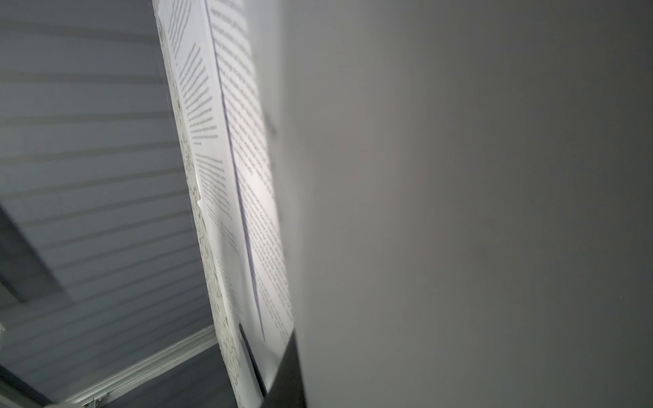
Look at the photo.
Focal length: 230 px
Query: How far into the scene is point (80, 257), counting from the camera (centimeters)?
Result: 48.2 cm.
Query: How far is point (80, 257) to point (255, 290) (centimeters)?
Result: 54.7 cm.
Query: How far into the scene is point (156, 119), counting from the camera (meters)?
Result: 0.431 m.
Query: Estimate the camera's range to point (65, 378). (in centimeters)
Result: 59.5 cm.
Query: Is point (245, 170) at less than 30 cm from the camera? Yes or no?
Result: Yes.
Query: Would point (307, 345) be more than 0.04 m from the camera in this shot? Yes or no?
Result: Yes.
